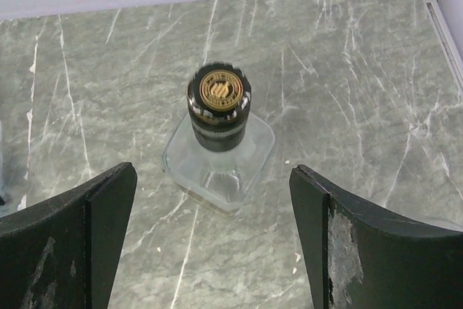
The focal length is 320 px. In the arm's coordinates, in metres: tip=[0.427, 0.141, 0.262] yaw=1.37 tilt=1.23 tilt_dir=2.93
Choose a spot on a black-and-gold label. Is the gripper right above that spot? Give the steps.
Black-and-gold label: at (220, 84)
Spot straight below the gripper: (215, 195)
Error right in the image ≈ 0.004 m
Error up in the image ≈ 0.032 m
Image right, in the arm's axes = (cos(yaw), sin(yaw)) = (cos(1.37), sin(1.37)) = (0.199, 0.980)
Image up, in the arm's axes = (-sin(yaw), cos(yaw)) = (-0.980, 0.199)
Move = error right × image right + error up × image up = 0.004 × (0.199, 0.980) + 0.032 × (-0.980, 0.199) = (-0.031, 0.010) m
Goal = tip + move = (0.427, 0.141) + (-0.031, 0.010) = (0.396, 0.151) m
Distance to move = √((-0.031)² + 0.010²) = 0.033 m
Lined up (within 0.02 m)? 0.033 ≥ 0.02, so no
